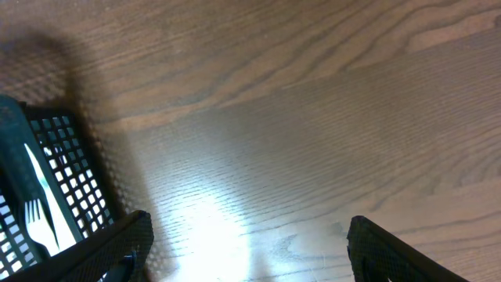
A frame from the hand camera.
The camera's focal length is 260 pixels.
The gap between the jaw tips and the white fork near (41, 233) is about 13 in.
